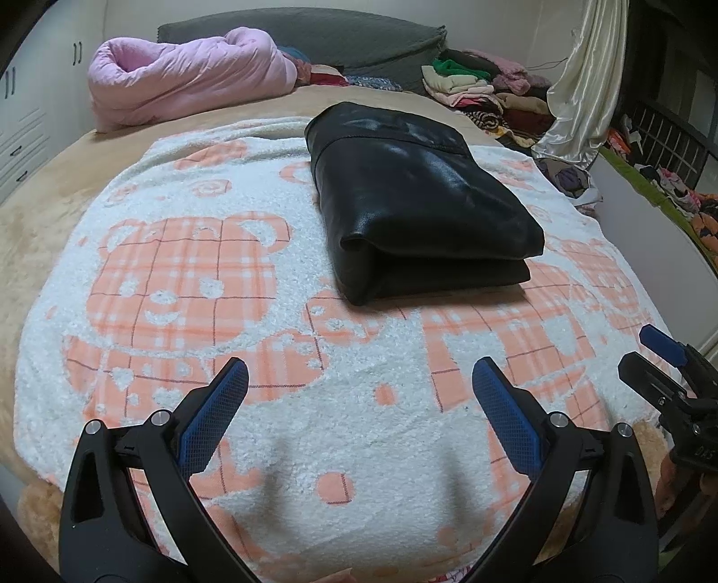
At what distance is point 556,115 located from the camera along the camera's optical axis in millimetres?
1281

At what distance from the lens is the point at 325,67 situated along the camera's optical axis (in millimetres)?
1396

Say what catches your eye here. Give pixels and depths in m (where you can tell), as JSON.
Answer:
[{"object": "grey headboard", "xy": [313, 35]}, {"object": "rolled pink quilt", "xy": [188, 85], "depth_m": 0.606}, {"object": "black leather garment", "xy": [417, 197], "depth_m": 0.209}, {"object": "cream curtain", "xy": [583, 80]}]

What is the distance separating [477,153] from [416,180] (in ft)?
1.903

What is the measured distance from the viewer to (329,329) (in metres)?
0.204

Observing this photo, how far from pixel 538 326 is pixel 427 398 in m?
0.155

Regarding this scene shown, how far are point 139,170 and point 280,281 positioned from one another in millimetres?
402

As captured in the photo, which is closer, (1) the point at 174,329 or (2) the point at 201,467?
(2) the point at 201,467

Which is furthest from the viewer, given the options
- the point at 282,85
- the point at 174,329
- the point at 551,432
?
the point at 282,85

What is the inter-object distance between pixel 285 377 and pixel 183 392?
0.073 m

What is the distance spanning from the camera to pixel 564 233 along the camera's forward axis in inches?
16.38

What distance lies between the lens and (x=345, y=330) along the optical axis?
206 millimetres

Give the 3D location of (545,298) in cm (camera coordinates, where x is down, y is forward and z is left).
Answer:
(1.6, 27.2, -21.9)

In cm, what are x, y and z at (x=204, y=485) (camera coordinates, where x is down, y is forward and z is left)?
(11.9, 11.3, 9.2)

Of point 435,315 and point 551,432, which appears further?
point 435,315

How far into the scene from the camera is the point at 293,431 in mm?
150

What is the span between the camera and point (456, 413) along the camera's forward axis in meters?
0.172

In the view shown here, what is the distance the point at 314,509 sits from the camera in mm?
119
